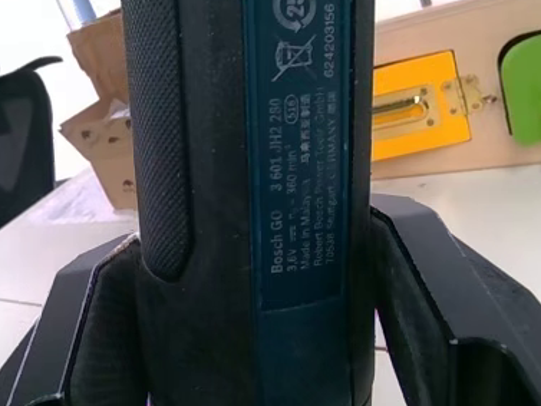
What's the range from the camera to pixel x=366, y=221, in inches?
3.1 in.
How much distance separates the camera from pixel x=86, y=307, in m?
0.071 m.
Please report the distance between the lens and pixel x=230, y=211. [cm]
7.0 cm.
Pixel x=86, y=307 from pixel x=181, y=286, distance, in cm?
1.3 cm.
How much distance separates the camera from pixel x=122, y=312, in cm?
8.1 cm.
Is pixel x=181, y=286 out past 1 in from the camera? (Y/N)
Y.
